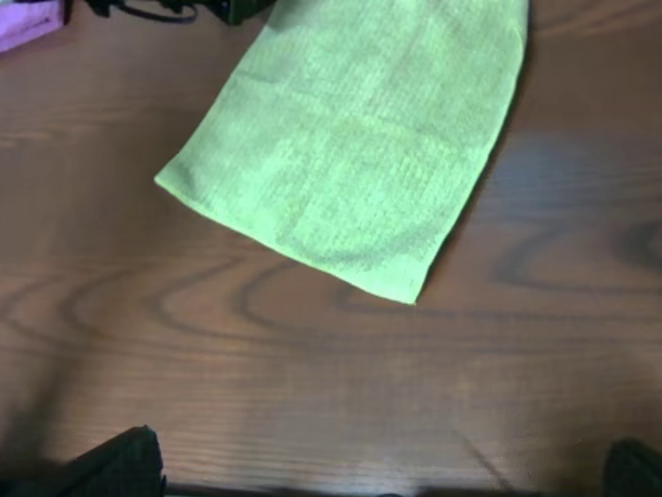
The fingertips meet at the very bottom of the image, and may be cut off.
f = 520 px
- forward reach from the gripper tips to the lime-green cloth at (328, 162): 41.3 cm
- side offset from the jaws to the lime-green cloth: left by 5.0 cm
